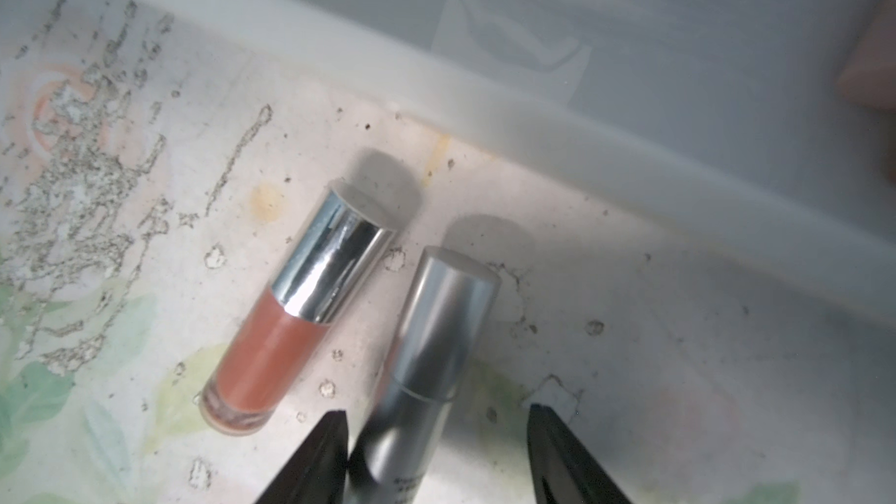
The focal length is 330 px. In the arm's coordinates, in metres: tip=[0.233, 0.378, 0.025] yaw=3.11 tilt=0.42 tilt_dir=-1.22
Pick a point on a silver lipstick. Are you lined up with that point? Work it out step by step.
Silver lipstick: at (433, 327)
Going straight down, the gripper lands at: (431, 422)
Offset right in the picture ~ 0.001 m
Offset up in the picture ~ 0.029 m
Picture right, in the arm's axes = (cos(yaw), sin(yaw)) = (cos(3.11), sin(3.11)) = (-1.000, 0.032)
Picture up, in the arm's axes = (-sin(yaw), cos(yaw)) = (-0.032, -1.000)
Move = offset right * picture right + offset up * picture up = 0.001 * (-1.000, 0.032) + 0.029 * (-0.032, -1.000) = (-0.002, -0.029) m
Goal = tip + move = (0.233, 0.378) + (-0.002, -0.029) = (0.231, 0.349) m
Distance to move = sqrt((-0.002)**2 + (-0.029)**2) = 0.029 m
Lined up (within 0.02 m)? 0.029 >= 0.02, so no
